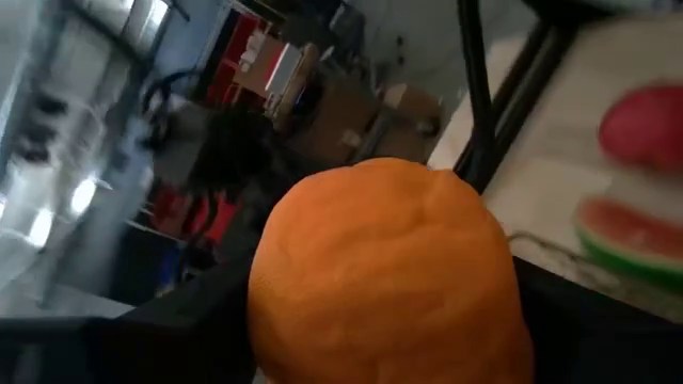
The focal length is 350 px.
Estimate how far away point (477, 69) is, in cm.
47.3
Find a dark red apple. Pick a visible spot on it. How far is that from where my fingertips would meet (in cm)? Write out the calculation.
Where the fingertips would meet: pixel (375, 255), depth ≈ 11.0 cm
Dark red apple: pixel (641, 127), depth ≈ 30.0 cm
Forward = object depth − fingertip depth = 30.0 − 11.0 = 19.0 cm
Right of the fingertips ≈ 25.1 cm
Down from the fingertips ≈ -7.9 cm
Distance = √(forward² + right² + down²) = √(19.0² + 25.1² + (-7.9)²) = 32.5 cm
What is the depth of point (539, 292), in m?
0.070
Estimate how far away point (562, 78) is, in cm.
48.8
